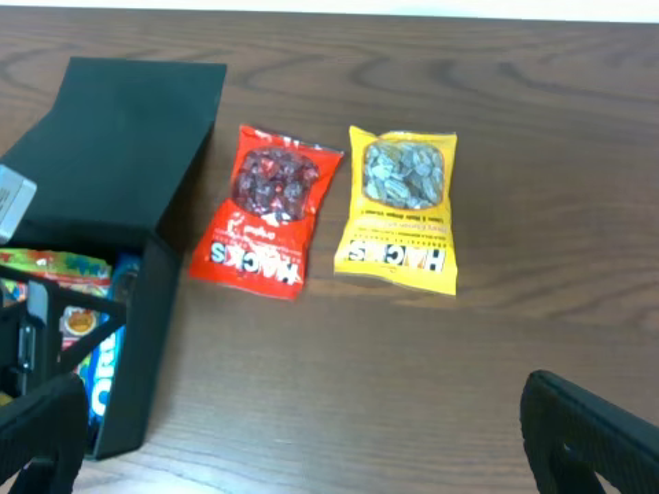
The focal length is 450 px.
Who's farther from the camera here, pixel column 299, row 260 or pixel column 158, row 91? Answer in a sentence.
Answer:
That would be pixel column 158, row 91.
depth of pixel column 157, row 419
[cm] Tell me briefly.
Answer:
Looks like 39.8 cm.
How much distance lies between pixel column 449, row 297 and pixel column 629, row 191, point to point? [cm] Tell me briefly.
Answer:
Roughly 21.5 cm.
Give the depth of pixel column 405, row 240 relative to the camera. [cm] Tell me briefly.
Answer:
About 42.2 cm from the camera.
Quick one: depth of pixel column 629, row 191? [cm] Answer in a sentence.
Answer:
I'd estimate 46.3 cm.
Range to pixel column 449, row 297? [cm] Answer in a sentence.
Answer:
I'd estimate 42.9 cm.
